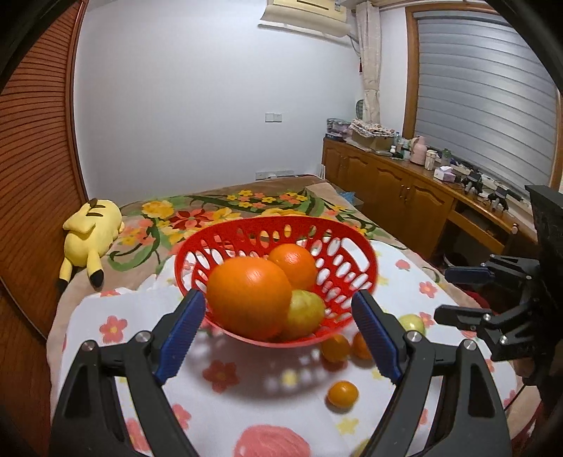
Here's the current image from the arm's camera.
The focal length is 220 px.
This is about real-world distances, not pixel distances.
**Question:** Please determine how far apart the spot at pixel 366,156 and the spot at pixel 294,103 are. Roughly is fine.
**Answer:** about 0.9 m

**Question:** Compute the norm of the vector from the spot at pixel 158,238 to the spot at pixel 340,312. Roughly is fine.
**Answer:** about 0.9 m

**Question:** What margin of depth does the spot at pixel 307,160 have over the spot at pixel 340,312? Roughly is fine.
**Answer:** about 2.0 m

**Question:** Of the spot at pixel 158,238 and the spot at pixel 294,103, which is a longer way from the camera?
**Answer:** the spot at pixel 294,103

